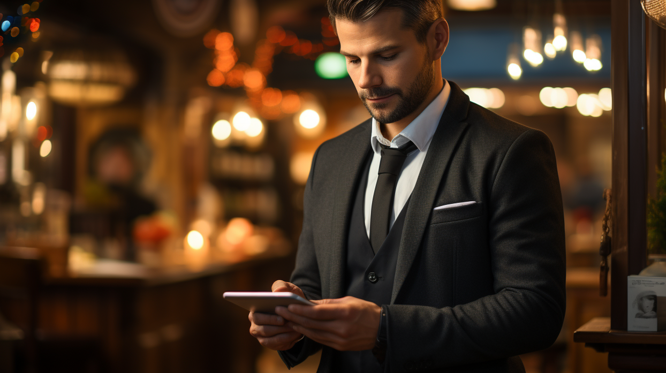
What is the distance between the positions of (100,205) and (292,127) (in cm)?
492

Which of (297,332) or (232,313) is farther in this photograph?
(232,313)

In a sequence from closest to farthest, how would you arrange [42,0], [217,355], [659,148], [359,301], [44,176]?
[359,301]
[659,148]
[42,0]
[217,355]
[44,176]

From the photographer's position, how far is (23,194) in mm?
5472

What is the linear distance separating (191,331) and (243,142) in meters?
5.01

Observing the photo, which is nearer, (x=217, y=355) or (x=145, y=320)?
(x=145, y=320)

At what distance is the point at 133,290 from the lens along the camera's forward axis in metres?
4.06

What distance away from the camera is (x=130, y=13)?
20.3 feet

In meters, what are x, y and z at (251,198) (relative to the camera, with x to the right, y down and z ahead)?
(-1.16, 0.17, 9.82)

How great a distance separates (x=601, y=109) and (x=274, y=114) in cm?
480

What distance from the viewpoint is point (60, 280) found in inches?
157

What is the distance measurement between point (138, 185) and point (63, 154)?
0.85m

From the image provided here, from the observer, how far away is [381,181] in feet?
5.12

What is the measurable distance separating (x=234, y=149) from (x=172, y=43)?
296cm

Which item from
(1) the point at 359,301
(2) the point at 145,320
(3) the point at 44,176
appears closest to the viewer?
(1) the point at 359,301

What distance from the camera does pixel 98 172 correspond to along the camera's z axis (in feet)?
25.1

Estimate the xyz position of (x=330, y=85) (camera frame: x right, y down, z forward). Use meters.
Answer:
(-0.03, -1.44, 9.71)

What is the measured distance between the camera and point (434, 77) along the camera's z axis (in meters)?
1.56

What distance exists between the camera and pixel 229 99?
27.2 ft

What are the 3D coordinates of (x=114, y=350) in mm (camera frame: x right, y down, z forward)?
(-1267, 950, 3977)

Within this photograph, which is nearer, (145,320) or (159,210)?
(145,320)

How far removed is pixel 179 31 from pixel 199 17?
234 millimetres

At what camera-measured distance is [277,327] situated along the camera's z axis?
1.41 metres
